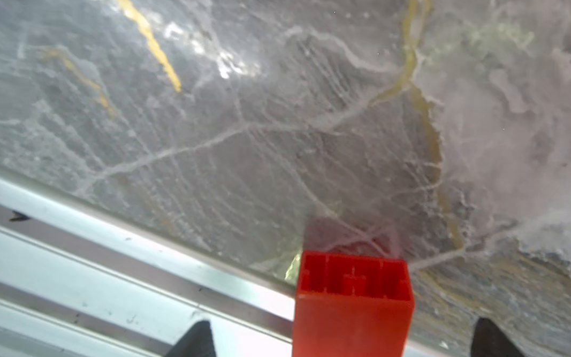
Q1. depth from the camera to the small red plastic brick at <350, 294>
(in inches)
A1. It's 4.0 inches away.

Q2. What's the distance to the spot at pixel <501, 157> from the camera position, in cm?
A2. 8.8 centimeters, roughly.

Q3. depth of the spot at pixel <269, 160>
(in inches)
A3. Around 3.9 inches.

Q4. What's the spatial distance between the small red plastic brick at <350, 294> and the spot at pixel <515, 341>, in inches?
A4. Around 2.6 inches.

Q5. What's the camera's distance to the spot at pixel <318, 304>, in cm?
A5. The camera is 9.9 centimeters from the spot at pixel <318, 304>.

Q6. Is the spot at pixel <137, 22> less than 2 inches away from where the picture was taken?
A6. no

